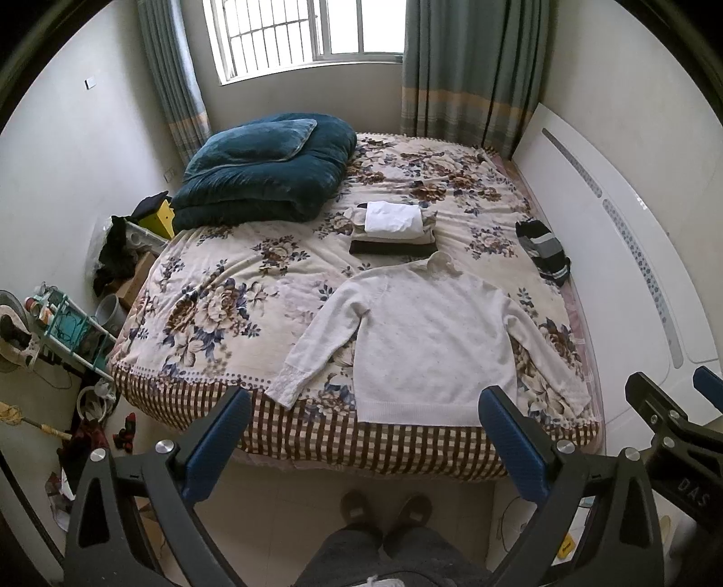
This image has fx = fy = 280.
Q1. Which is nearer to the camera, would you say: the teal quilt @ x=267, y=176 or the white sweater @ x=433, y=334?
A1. The white sweater.

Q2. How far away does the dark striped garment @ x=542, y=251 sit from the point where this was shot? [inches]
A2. 34.3 inches.

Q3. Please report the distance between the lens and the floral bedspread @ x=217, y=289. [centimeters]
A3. 88.1 centimeters.

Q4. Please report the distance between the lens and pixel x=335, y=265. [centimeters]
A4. 92.8 centimeters.

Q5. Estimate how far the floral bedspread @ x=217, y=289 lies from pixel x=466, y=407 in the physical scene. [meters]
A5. 0.886 meters.

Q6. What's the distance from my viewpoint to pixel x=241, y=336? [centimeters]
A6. 78.5 centimeters.

